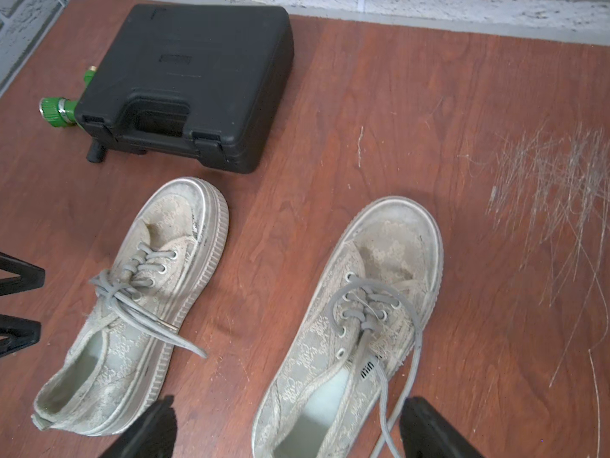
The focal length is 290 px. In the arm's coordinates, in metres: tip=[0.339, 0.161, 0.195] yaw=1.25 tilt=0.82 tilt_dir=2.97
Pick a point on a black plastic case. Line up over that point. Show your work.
Black plastic case: pixel (182, 93)
Where the gripper would land: (317, 389)
Gap right in the image ≈ -0.142 m
Gap up in the image ≈ 0.275 m
Image right, in the arm's axes = (cos(yaw), sin(yaw)) = (cos(1.25), sin(1.25)) = (0.315, 0.949)
Image up, in the arm's axes = (-sin(yaw), cos(yaw)) = (-0.949, 0.315)
Move = gap right × image right + gap up × image up = -0.142 × (0.315, 0.949) + 0.275 × (-0.949, 0.315) = (-0.306, -0.048) m
Goal = tip + move = (0.339, 0.161) + (-0.306, -0.048) = (0.033, 0.113) m
Length of the move = √((-0.306)² + (-0.048)²) = 0.310 m
Lined up before moving (within 0.02 m)? 0.310 ≥ 0.02, so no
